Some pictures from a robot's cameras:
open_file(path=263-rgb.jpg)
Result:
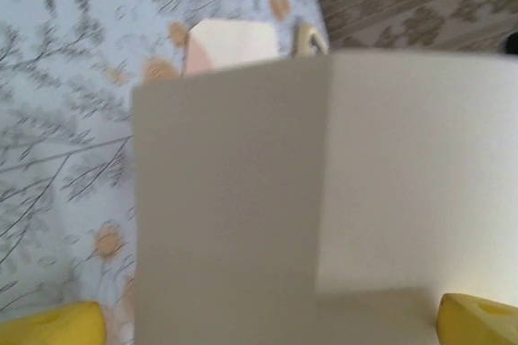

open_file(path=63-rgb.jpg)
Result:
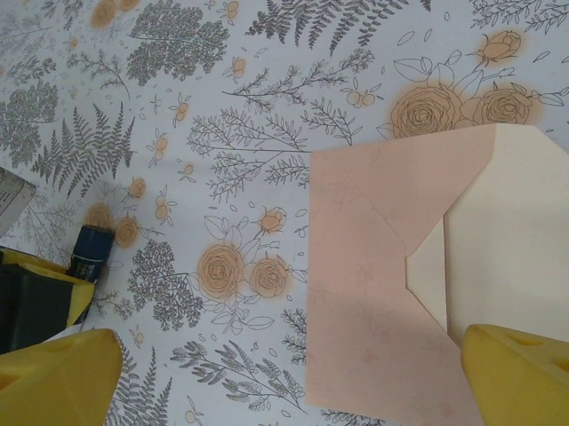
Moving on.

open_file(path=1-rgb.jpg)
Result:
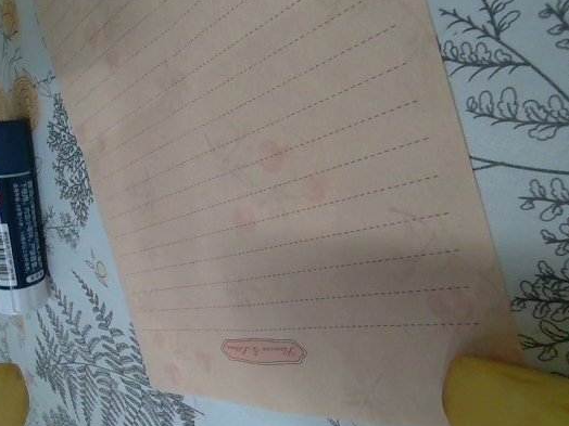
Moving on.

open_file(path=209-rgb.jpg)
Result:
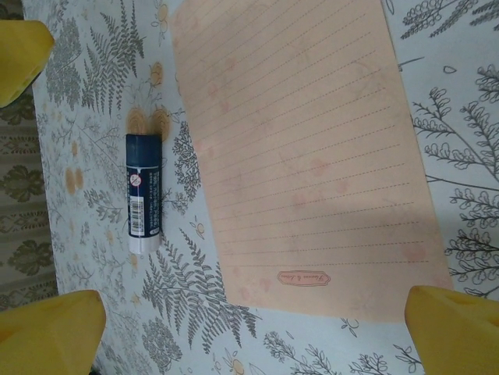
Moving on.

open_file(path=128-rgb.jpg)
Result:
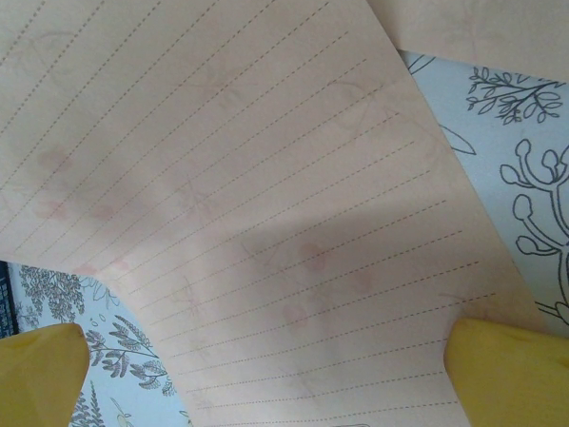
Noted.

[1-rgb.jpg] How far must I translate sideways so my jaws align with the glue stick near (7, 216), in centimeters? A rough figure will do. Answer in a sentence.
Laterally, the glue stick near (7, 216) lies away from the gripper tips by 11 cm to the left.
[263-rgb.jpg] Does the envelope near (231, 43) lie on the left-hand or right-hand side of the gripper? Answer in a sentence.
The lateral correction needed for the envelope near (231, 43) is to the left.
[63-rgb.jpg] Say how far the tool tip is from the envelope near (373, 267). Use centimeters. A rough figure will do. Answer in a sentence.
Measured at the fingertips, my distance to the envelope near (373, 267) is 12 cm.
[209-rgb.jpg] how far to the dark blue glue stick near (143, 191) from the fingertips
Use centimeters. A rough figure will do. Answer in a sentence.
The gap between the jaw tips and the dark blue glue stick near (143, 191) is about 17 cm.
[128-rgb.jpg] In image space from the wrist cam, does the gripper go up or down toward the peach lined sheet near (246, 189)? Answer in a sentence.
For the fingers to point right at the peach lined sheet near (246, 189), the wrist-cam view says move up.
